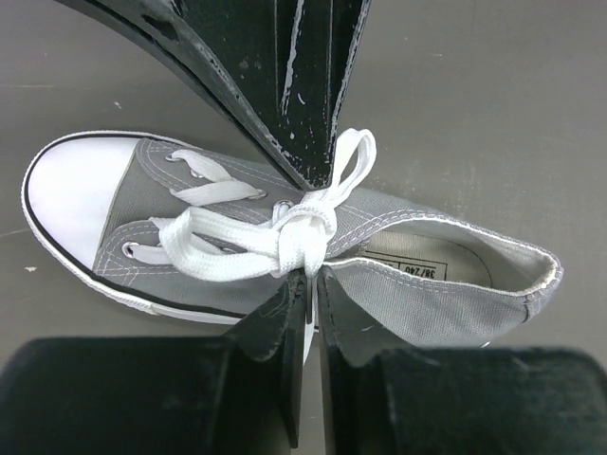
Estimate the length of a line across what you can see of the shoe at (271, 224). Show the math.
Real size: about 24.0 cm
Endpoints: (22, 197), (553, 255)
Apparent size = sqrt((553 - 22)^2 + (255 - 197)^2) = 534 px
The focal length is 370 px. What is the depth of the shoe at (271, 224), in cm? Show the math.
Distance = focal length * real size / apparent size = 370 * 24.0 / 534 = 16.6 cm
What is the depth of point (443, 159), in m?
0.227
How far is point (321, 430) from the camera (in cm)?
19.4
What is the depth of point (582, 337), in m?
0.202
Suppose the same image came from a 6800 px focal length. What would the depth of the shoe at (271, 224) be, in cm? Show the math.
Distance = focal length * real size / apparent size = 6800 * 24.0 / 534 = 305.6 cm
